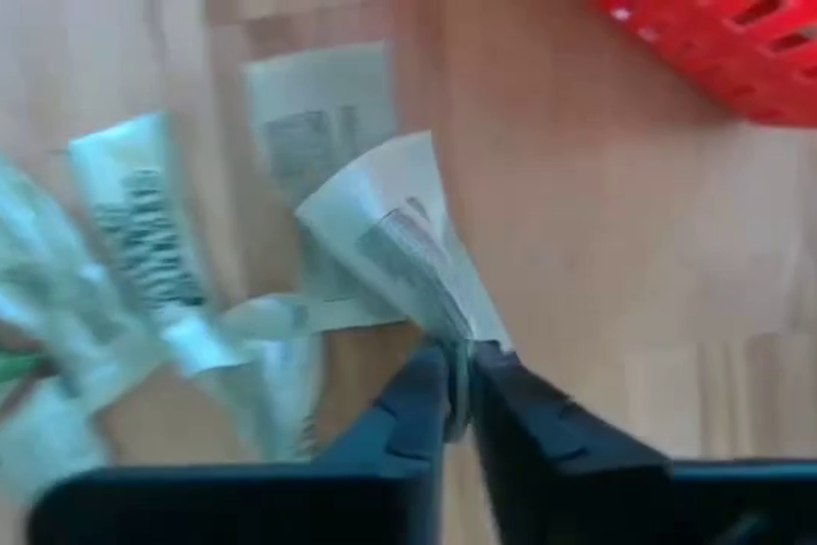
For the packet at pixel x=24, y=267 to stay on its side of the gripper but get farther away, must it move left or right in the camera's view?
Left.
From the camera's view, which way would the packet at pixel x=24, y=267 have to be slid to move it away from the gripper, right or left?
Left.
